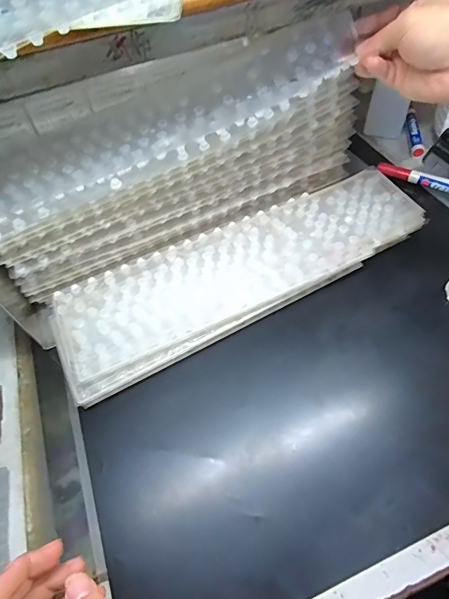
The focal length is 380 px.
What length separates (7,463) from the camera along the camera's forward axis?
1.117ft

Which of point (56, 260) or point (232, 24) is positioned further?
point (56, 260)

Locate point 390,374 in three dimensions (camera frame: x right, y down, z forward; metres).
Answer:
(0.160, 0.072, 0.368)

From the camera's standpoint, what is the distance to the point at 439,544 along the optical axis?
28.1cm

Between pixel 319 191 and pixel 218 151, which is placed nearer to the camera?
pixel 218 151

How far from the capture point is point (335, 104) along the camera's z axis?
41.8cm

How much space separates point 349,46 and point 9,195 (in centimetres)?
36.2

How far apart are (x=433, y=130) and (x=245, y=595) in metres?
0.62

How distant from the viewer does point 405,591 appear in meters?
0.27

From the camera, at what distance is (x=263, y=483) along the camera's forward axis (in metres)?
0.31

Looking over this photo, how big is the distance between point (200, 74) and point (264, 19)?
115 millimetres

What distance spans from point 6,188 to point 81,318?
14.4 centimetres

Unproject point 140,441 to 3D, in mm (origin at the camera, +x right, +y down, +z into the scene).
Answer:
(-76, 127, 344)

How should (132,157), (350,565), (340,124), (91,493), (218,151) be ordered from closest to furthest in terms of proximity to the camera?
(350,565)
(91,493)
(132,157)
(218,151)
(340,124)

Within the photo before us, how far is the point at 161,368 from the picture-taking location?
37.5cm

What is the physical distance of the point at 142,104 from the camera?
403 mm

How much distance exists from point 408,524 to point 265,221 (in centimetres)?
32.3

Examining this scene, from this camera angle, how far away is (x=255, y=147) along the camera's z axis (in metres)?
0.40

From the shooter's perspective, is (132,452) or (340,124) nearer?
(132,452)

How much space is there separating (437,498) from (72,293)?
1.275ft

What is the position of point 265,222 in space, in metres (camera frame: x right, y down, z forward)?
(0.048, -0.090, 0.452)

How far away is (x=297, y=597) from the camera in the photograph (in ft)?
0.88

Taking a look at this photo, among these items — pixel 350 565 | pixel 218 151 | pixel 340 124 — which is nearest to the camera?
pixel 350 565
